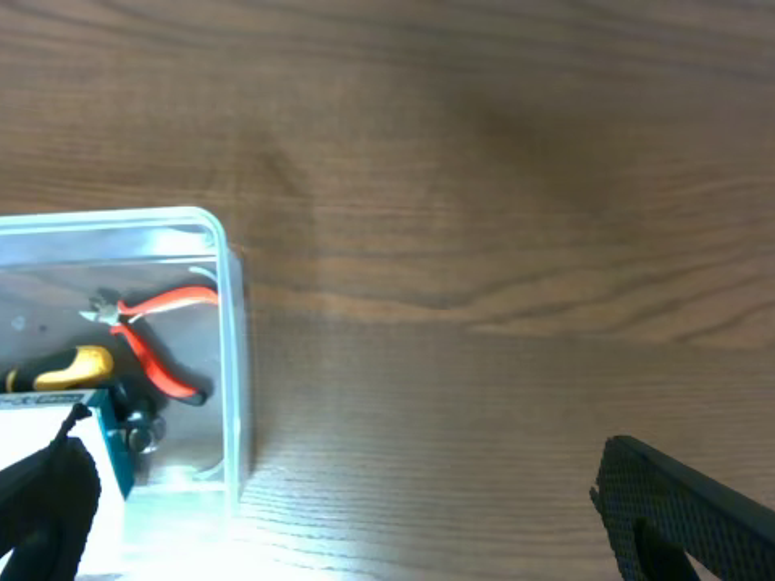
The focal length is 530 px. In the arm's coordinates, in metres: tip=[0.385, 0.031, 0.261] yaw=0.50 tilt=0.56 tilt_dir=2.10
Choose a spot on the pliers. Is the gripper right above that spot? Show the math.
Pliers: at (112, 313)
Going straight down, the gripper lands at: (351, 390)
Gap right in the picture ≈ -0.169 m
Gap up in the picture ≈ 0.053 m
Picture right, in the arm's axes = (cos(yaw), sin(yaw)) = (cos(0.50), sin(0.50)) = (0.878, 0.479)
Picture up, in the arm's axes = (-sin(yaw), cos(yaw)) = (-0.479, 0.878)
Move = gap right × picture right + gap up × picture up = -0.169 × (0.878, 0.479) + 0.053 × (-0.479, 0.878) = (-0.174, -0.034) m
New position = tip + move = (0.385, 0.031) + (-0.174, -0.034) = (0.211, -0.003) m
Distance to move = √((-0.174)² + (-0.034)²) = 0.177 m
Lined up (within 0.02 m)? 0.177 ≥ 0.02, so no
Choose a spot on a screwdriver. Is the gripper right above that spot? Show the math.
Screwdriver: at (79, 365)
Going straight down, the gripper lands at: (351, 390)
Gap right in the picture ≈ -0.174 m
Gap up in the picture ≈ 0.017 m
Picture right, in the arm's axes = (cos(yaw), sin(yaw)) = (cos(0.50), sin(0.50)) = (0.878, 0.479)
Picture up, in the arm's axes = (-sin(yaw), cos(yaw)) = (-0.479, 0.878)
Move = gap right × picture right + gap up × picture up = -0.174 × (0.878, 0.479) + 0.017 × (-0.479, 0.878) = (-0.161, -0.068) m
New position = tip + move = (0.385, 0.031) + (-0.161, -0.068) = (0.224, -0.037) m
Distance to move = √((-0.161)² + (-0.068)²) = 0.175 m
Lined up (within 0.02 m)? 0.175 ≥ 0.02, so no
